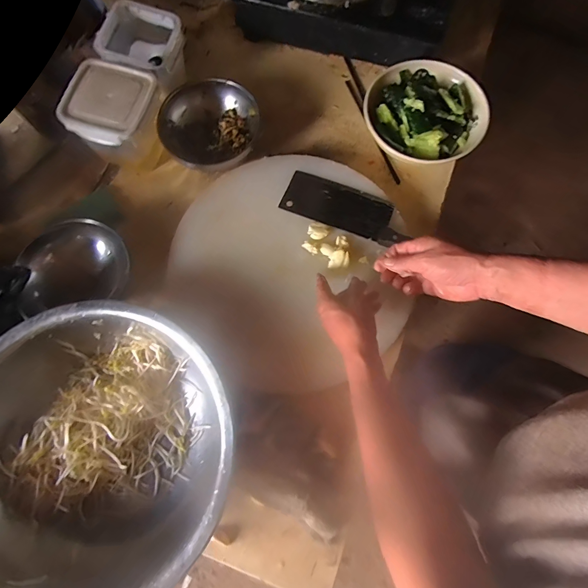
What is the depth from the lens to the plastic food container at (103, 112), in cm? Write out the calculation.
Opposite edges: (55, 109), (157, 135)
True span across the view ≈ 17.8 cm
Span in pixels = √((157 − 55)² + (135 − 109)²) = 105 px
Focal length ≈ 340 px
Distance = focal length × true span ÷ span in pixels = 340 × 17.8 ÷ 105 = 57.6 cm
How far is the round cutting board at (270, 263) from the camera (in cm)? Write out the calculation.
Opposite edges: (167, 292), (403, 294)
True span across the view ≈ 36.6 cm
Span in pixels = √((403 − 167)² + (294 − 292)²) = 236 px
Distance = focal length × true span ÷ span in pixels = 340 × 36.6 ÷ 236 = 52.7 cm
